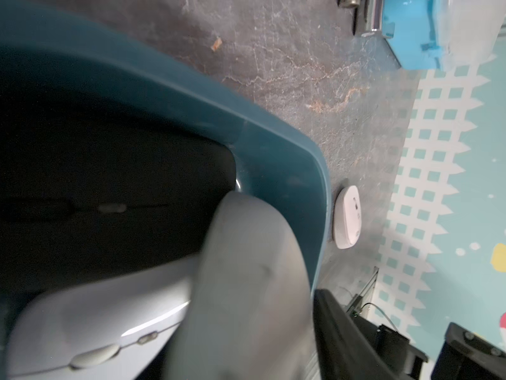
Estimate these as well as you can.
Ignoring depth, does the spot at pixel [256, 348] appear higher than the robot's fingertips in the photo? no
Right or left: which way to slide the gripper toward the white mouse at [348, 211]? right
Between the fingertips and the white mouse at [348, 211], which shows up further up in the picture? the white mouse at [348, 211]
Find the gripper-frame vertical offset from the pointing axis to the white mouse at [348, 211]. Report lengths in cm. down 8.4 centimetres
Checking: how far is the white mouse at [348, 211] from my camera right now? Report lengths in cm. approx. 30.7 centimetres
